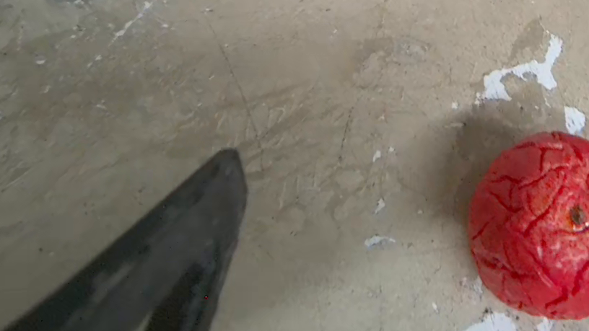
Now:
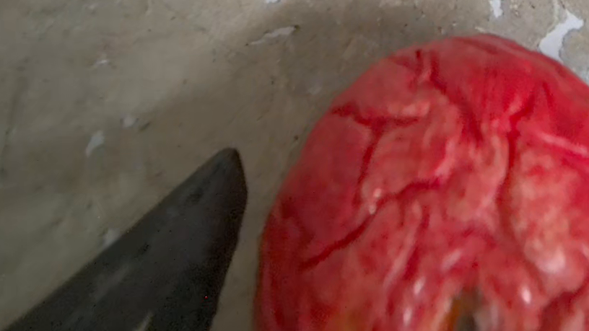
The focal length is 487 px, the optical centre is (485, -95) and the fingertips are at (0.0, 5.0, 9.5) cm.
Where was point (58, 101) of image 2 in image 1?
[364, 131]
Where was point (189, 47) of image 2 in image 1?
[418, 120]
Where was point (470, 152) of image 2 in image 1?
[577, 161]
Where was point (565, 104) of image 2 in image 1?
out of view
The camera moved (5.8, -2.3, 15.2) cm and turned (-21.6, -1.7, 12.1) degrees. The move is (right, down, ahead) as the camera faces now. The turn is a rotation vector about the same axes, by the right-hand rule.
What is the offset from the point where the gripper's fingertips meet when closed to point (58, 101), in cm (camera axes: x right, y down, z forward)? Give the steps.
Match in image 1: (364, 131)
Lens distortion: small
Without the rotation = (364, 131) rotated by (21.6, 1.7, -12.1) degrees = (417, -50)
Shift in x = 417 - 58 = 359 px
Pixels from centre = 417 - 485 = -68 px
Depth = (focal length * move right - pixels from centre * move ahead) / shift = (487 * 5.8 - (-68) * 15.2) / 359 = (2824.6 - (-1033.6)) / 359 = 3858.2 / 359 = 10.7 cm
Right of the camera: about -9.4 cm
Down from the camera: about 4.1 cm
From the fingertips = (right, down, depth) - fingertips = (-9.4, 4.1, 10.7) - (0.0, 5.0, 9.5) = (-9.4, -0.9, 1.2) cm
Between the fingers? no
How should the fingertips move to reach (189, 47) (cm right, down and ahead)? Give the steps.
Match in image 1: (418, 120)
Lens distortion: small
Without the rotation = (418, 120) rotated by (21.6, 1.7, -12.1) degrees = (462, -68)
Shift in x = 462 - 189 = 273 px
Pixels from centre = 462 - 485 = -23 px
Depth = (focal length * move right - pixels from centre * move ahead) / shift = (487 * 5.8 - (-23) * 15.2) / 273 = (2824.6 - (-349.6)) / 273 = 3174.2 / 273 = 11.6 cm
Right of the camera: about -7.1 cm
Down from the camera: about 3.2 cm
From the fingertips = (right, down, depth) - fingertips = (-7.1, 3.2, 11.6) - (0.0, 5.0, 9.5) = (-7.1, -1.8, 2.1) cm
Between the fingers? no
